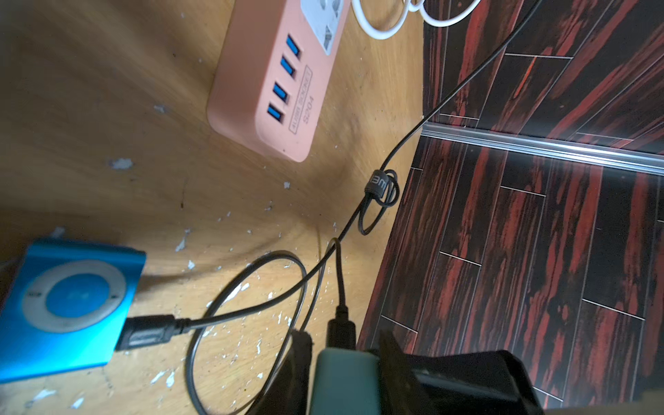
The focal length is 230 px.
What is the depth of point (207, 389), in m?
0.161
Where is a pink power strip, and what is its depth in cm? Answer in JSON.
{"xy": [282, 35], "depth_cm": 10.4}
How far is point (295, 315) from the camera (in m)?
0.253
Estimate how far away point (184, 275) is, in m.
0.124
